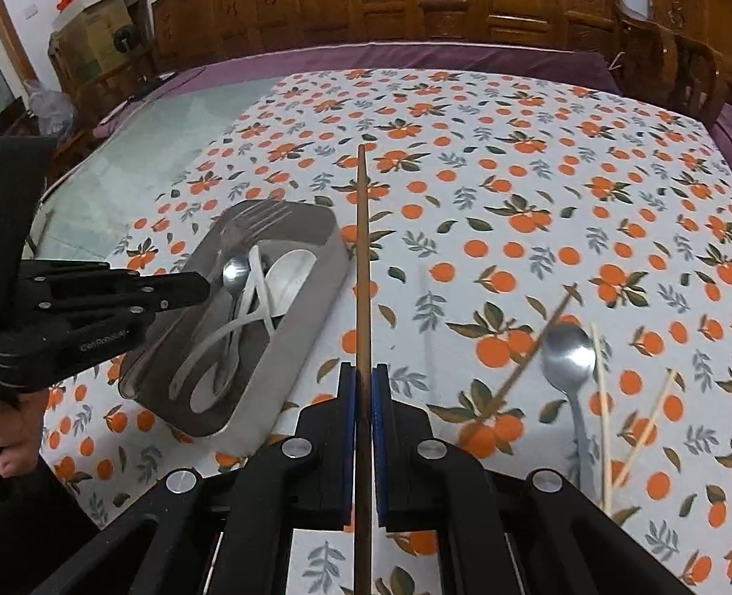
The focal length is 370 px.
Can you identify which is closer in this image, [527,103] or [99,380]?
[99,380]

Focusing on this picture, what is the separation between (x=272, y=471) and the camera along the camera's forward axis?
0.232 feet

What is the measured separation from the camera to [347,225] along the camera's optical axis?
364mm

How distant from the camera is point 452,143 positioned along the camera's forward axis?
1.383 feet

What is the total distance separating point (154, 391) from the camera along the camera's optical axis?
27.4 centimetres

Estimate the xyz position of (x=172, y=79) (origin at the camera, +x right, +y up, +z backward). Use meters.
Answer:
(-0.942, 1.047, -1.385)

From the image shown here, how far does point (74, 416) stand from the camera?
282 mm

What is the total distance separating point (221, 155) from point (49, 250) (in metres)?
0.391

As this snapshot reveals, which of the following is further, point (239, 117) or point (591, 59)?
point (591, 59)

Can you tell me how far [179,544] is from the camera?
4.9 cm

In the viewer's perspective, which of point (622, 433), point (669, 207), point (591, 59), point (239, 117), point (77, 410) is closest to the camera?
point (622, 433)

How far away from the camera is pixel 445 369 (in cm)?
26.0

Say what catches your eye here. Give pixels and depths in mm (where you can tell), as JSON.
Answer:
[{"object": "tray", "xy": [304, 326], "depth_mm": 270}, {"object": "long brown chopstick", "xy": [362, 251]}, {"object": "fork", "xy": [245, 220], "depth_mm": 343}, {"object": "orange-print tablecloth", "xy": [484, 179], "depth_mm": 374}, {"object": "metal spoon", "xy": [567, 353], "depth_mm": 230}]

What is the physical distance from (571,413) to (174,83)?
1.847 meters

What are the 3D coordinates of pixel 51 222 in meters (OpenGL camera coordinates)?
(-0.669, 0.152, -0.564)

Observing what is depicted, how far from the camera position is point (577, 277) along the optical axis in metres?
0.283

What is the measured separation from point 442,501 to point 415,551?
169mm

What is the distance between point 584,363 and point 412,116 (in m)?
0.404
